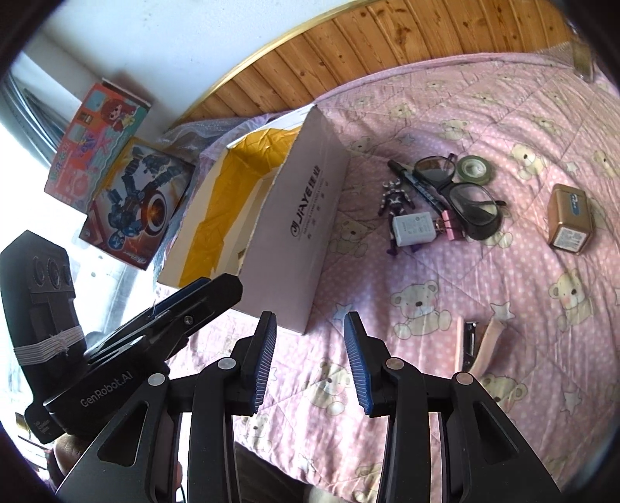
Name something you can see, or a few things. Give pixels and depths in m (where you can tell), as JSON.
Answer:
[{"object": "stapler", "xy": [476, 342], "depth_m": 0.158}, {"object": "tin", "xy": [572, 224]}, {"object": "box", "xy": [302, 231], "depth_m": 0.278}]

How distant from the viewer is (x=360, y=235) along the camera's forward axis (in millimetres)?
303

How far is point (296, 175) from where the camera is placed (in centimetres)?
26.6

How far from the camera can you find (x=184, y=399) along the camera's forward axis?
63 mm

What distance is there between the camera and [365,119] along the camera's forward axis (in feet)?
1.384

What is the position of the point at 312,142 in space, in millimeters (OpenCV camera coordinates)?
(7, -149, 290)

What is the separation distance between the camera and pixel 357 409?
0.201 meters

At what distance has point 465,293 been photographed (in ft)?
0.648

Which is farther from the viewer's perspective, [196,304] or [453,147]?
[453,147]

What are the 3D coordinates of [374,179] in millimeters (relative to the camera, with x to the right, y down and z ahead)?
(100, -114, 333)

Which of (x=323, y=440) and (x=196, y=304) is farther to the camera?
(x=323, y=440)

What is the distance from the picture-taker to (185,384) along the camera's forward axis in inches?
2.71

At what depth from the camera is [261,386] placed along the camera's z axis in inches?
3.11

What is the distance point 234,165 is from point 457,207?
41.6cm

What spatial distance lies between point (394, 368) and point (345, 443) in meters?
0.187

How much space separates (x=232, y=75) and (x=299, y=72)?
21.4 centimetres

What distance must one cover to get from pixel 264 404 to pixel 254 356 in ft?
0.777

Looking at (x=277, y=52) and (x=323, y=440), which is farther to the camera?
(x=277, y=52)
